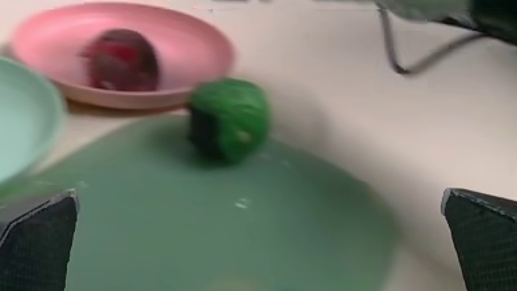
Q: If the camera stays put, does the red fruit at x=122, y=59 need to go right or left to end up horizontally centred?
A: right
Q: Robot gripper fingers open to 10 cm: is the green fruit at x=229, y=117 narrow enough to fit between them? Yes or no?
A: Yes
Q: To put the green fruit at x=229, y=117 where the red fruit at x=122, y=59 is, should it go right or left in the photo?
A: left
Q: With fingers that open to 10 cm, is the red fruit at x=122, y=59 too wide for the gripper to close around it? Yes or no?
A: No
